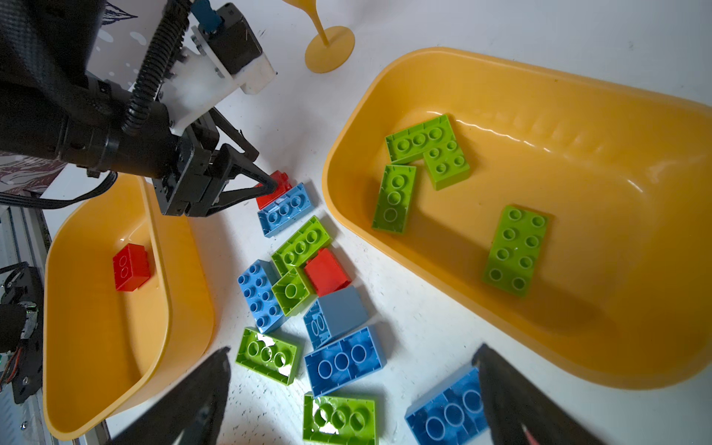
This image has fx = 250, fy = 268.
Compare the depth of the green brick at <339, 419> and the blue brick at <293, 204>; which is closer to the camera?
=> The green brick
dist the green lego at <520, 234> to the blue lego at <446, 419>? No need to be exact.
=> 6 inches
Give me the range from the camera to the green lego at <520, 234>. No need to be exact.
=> 8 inches
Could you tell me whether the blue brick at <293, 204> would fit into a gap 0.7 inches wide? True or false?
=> False
